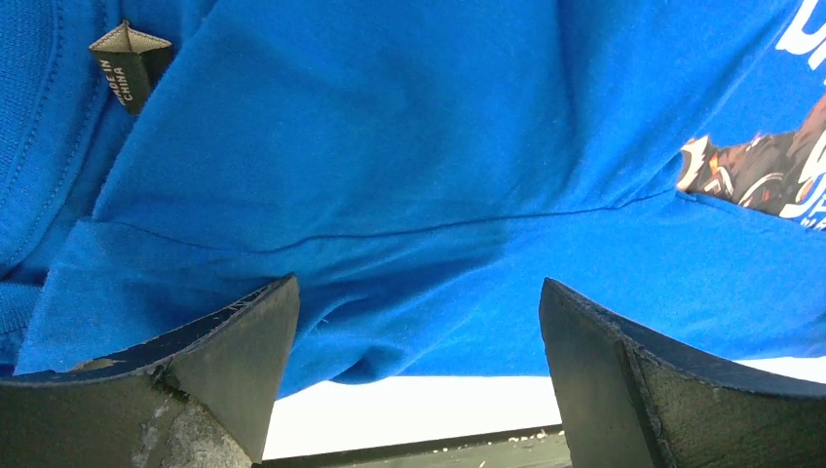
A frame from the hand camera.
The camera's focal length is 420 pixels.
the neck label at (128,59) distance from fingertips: 10 cm
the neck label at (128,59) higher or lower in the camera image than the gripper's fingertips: higher
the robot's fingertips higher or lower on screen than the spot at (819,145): lower
